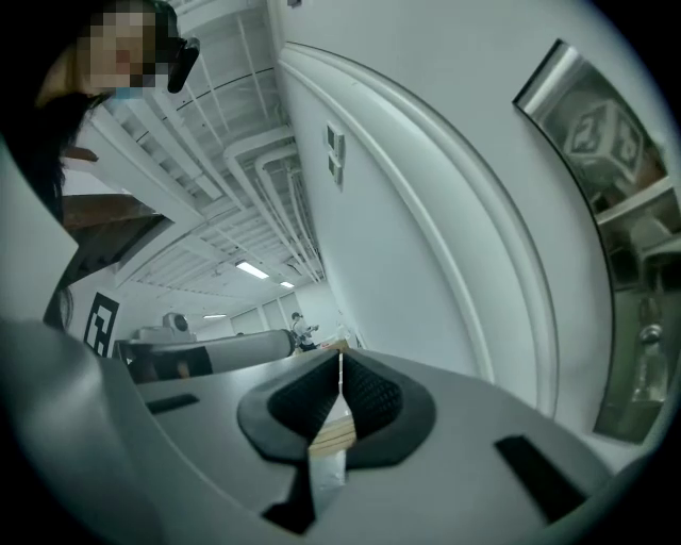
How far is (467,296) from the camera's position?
16.9cm

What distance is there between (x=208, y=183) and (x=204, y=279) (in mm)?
1899

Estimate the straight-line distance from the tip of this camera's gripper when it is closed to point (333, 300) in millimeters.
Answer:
3322

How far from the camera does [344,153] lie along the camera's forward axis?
0.385m

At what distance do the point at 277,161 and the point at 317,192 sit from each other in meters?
0.572

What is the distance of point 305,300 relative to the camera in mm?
3314

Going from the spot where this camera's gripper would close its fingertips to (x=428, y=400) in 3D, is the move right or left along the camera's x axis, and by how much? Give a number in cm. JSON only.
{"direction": "right", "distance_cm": 4.0}

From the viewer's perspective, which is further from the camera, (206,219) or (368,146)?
(206,219)

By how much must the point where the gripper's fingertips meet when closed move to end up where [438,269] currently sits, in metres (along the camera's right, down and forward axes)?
(0.167, -0.055, 0.131)

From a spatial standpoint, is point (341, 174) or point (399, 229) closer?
point (399, 229)

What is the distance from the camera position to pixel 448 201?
0.156 meters

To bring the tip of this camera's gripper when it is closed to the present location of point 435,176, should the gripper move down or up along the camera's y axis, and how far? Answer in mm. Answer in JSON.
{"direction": "up", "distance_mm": 165}

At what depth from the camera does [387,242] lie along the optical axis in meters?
0.375

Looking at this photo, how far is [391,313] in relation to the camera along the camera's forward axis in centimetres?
56.2

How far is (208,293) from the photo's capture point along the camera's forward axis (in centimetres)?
244.7

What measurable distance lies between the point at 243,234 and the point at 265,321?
6.647 ft

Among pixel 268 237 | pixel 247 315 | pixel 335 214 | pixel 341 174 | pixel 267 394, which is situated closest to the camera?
pixel 267 394

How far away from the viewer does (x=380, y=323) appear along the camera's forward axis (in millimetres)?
782

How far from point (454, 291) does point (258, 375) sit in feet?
0.742

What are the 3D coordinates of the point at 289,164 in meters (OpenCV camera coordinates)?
(-0.409, -0.860, 1.124)

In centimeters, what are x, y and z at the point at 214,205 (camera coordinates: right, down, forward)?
(-126.4, -65.1, 129.8)

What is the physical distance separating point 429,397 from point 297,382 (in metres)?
0.059

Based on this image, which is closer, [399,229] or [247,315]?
[399,229]

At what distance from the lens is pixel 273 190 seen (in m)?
1.295

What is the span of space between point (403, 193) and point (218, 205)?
1.820 m

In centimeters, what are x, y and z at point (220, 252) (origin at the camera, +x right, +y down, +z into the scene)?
(-177.7, -26.9, 204.9)

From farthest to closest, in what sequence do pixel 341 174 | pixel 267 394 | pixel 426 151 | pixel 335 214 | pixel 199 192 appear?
pixel 199 192, pixel 335 214, pixel 341 174, pixel 426 151, pixel 267 394
